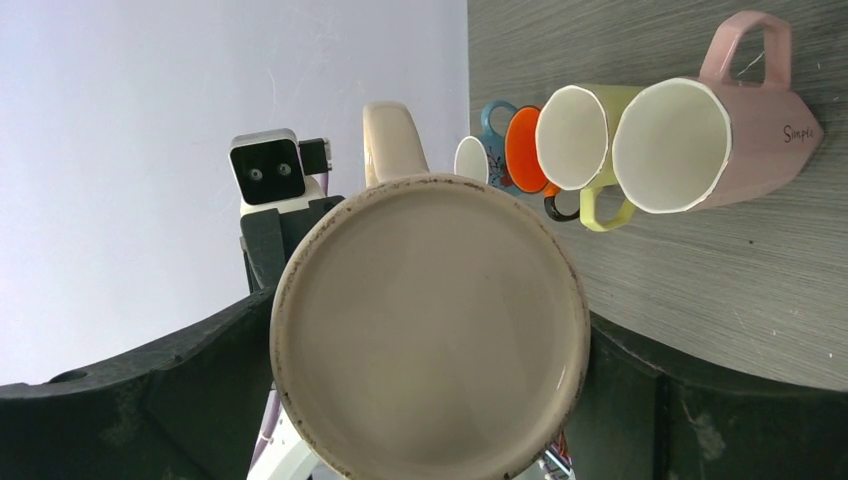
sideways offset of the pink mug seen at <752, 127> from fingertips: Right 190 mm
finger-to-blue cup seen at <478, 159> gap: 377 mm
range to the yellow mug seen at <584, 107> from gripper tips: 257 mm
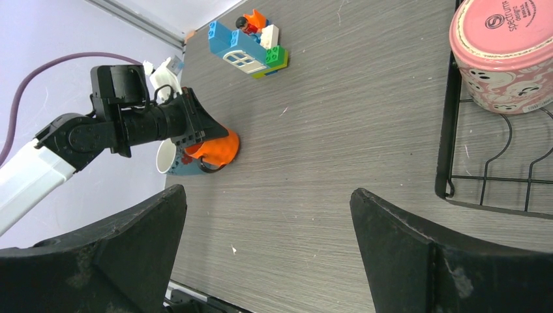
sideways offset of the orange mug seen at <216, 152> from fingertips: Left 109 mm
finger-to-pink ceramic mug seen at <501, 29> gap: 228 mm
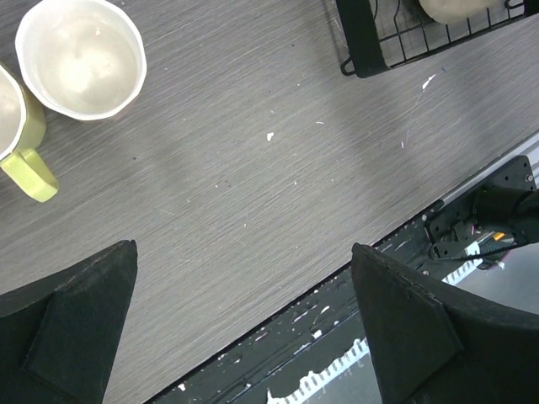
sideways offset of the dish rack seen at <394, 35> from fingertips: Right 172 mm
